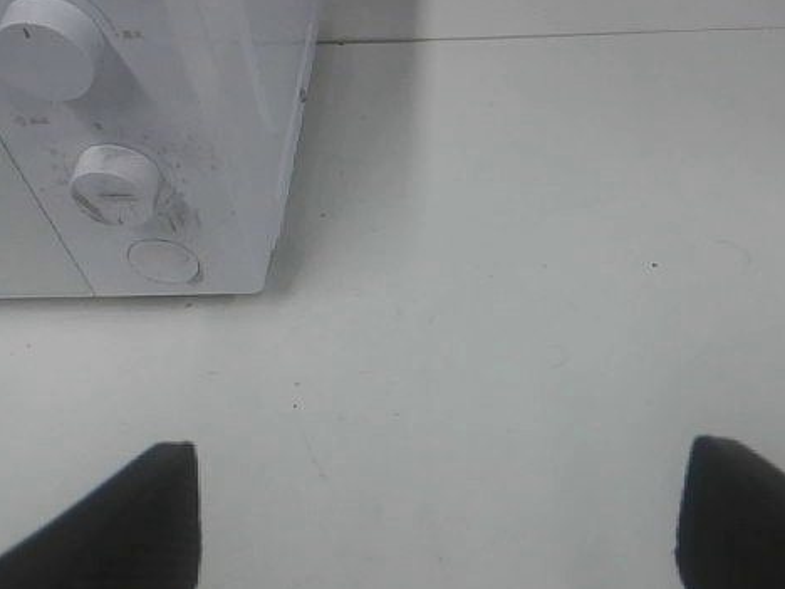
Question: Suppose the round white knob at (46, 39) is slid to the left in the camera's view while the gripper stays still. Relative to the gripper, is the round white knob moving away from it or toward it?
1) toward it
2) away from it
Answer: 2) away from it

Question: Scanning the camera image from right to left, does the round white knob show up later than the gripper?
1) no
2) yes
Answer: 2) yes

